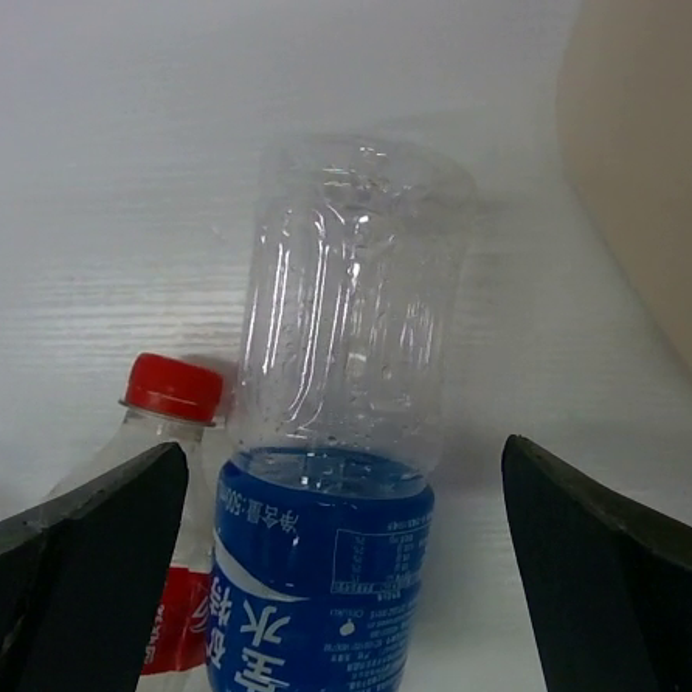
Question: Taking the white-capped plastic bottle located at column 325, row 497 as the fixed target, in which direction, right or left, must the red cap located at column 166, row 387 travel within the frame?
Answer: right

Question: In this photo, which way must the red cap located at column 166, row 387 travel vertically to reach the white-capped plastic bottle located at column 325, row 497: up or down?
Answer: down

